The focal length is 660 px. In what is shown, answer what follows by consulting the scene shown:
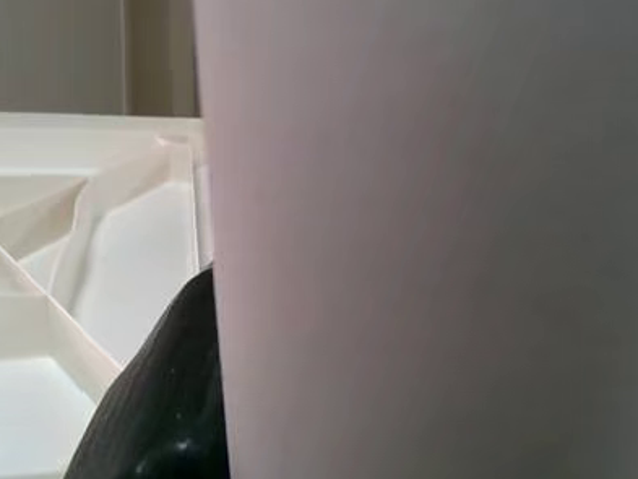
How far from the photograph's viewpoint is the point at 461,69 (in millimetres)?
43

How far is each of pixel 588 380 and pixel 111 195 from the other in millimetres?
436

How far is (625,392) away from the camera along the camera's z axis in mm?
53

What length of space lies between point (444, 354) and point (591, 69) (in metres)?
0.024

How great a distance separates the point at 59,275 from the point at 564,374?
1.089 ft

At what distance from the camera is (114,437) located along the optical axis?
0.061m

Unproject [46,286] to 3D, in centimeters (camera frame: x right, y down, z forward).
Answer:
(-13.8, 2.3, 33.8)

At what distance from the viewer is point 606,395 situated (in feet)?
0.173

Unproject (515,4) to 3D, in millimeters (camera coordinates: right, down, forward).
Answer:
(13, -15, 41)

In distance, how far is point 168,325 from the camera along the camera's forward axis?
71mm

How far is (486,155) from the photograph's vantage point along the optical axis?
1.77 inches

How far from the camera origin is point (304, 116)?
0.157 feet

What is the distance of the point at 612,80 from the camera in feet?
0.138

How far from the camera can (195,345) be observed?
0.222 feet

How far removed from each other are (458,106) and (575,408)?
0.027 metres

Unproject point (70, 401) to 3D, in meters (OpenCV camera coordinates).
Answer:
(-0.094, 0.061, 0.254)

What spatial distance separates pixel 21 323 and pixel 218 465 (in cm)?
25.9
